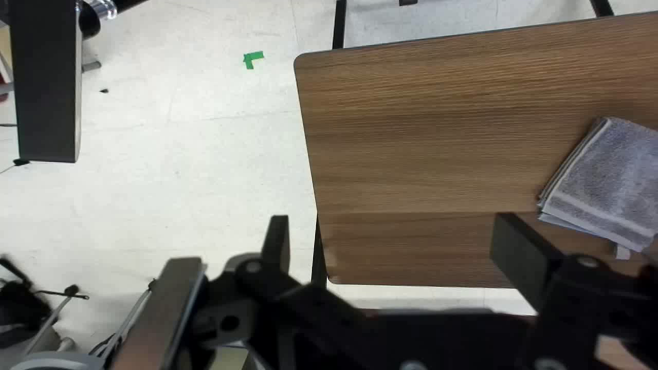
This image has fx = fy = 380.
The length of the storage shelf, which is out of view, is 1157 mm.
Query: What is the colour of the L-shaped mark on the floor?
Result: Green
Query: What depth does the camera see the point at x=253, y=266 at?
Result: 11.2 centimeters
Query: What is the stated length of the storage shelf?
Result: 1157 mm
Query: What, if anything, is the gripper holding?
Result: Nothing is visibly held.
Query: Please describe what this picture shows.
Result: The picture shows a view from above of a wood-grain tabletop with a folded grey cloth on it, standing on a pale floor, with dark gripper parts in the foreground.
